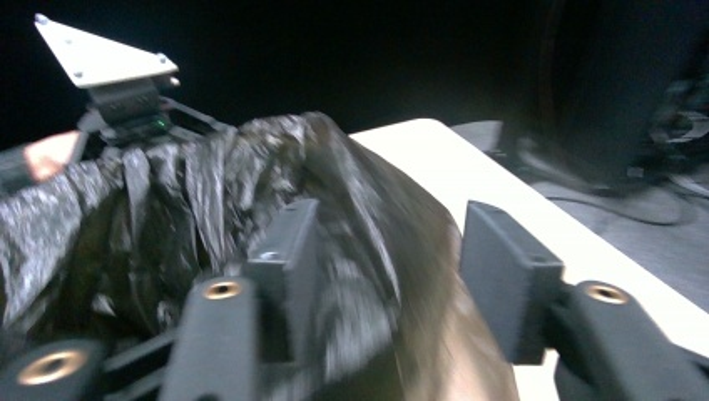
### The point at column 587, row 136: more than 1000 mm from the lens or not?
yes

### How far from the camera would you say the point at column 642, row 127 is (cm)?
133.0 cm

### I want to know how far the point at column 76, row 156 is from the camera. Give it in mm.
259 mm

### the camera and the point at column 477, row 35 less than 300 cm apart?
yes

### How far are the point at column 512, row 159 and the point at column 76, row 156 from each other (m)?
1.703 m

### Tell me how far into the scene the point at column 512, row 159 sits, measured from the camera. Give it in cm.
167.6 cm

